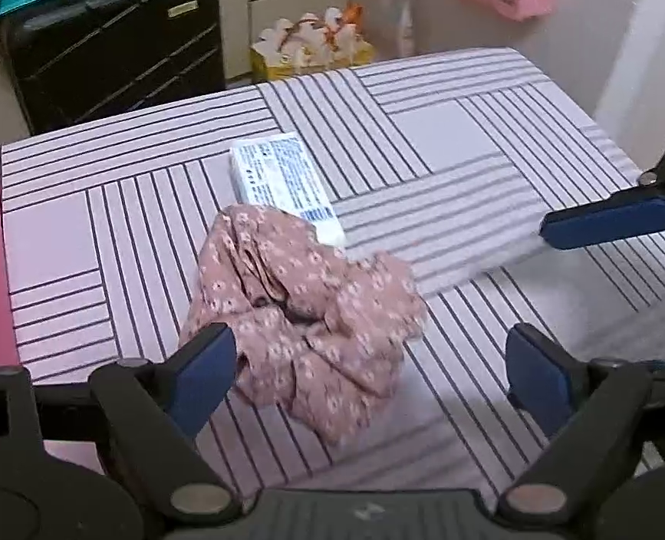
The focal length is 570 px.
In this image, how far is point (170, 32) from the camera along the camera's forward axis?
80.7 centimetres

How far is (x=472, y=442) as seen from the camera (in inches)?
9.47

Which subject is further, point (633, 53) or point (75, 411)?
point (633, 53)

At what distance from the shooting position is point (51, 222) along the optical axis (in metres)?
0.298

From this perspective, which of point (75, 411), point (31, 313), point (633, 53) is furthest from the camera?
point (633, 53)

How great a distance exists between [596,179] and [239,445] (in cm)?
27.5

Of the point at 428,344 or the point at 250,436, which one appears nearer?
the point at 250,436

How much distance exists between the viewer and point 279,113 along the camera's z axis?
366 millimetres

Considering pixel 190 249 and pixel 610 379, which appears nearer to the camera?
pixel 610 379

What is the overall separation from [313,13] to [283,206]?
1065mm

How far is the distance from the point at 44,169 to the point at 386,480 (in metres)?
0.266

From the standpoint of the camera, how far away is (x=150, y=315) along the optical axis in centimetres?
26.9

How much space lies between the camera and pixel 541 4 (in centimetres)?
79.9

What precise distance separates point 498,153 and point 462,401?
0.581ft

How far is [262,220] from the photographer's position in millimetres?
257

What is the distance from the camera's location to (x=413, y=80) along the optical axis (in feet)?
1.303

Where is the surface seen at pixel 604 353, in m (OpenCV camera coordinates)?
(0.138, 0.046, 0.269)

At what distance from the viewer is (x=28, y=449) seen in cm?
6.7

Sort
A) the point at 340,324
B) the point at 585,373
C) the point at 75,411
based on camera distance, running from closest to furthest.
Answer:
the point at 75,411 < the point at 585,373 < the point at 340,324

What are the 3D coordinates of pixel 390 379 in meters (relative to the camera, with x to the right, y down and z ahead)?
(0.023, 0.044, 0.227)

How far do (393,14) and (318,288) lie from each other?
41.49 inches

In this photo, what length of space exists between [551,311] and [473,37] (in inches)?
34.65

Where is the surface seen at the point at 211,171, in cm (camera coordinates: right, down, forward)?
(-7.2, -5.7, 32.8)
